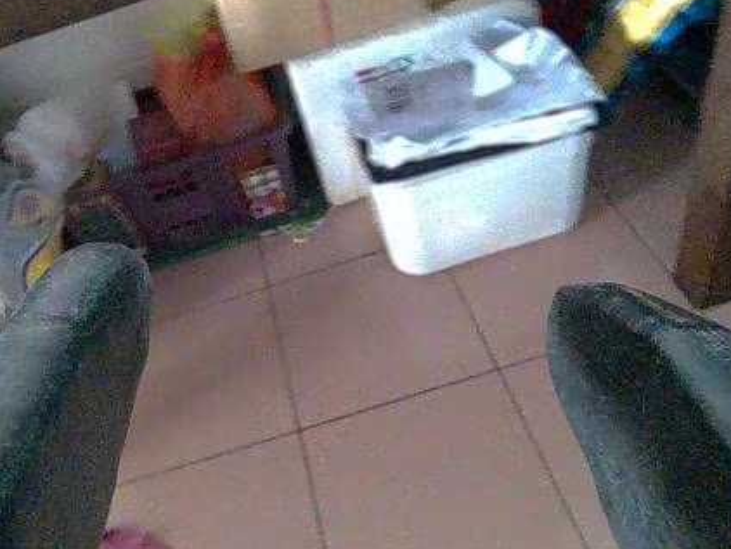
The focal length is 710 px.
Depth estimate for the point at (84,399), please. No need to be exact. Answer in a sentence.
Its depth is about 3 in.
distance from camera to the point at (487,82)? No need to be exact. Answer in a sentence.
It's roughly 38 in from the lens.
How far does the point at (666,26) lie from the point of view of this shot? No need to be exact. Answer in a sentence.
The point at (666,26) sits about 39 in away.
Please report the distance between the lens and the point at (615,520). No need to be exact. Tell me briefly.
Approximately 4 in.
